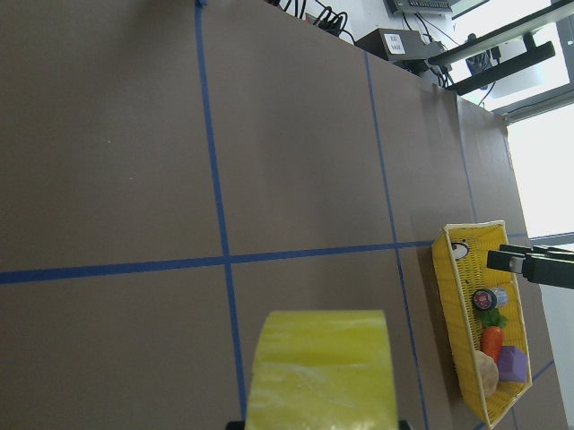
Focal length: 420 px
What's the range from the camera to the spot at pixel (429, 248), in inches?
approximately 34.4 inches
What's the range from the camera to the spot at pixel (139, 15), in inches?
approximately 19.3 inches
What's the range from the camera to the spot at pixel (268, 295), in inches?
approximately 21.7 inches
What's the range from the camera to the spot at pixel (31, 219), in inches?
approximately 14.8 inches
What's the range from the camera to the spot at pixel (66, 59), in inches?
approximately 16.7 inches
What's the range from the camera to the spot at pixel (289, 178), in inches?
approximately 24.4 inches
